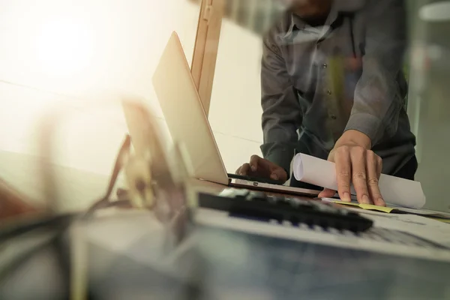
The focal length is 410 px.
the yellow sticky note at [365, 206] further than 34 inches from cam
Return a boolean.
false

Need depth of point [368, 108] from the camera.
It's 33 inches away.

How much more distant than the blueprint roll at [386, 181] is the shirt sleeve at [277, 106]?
by 20 inches

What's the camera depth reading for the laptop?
It's roughly 26 inches from the lens.

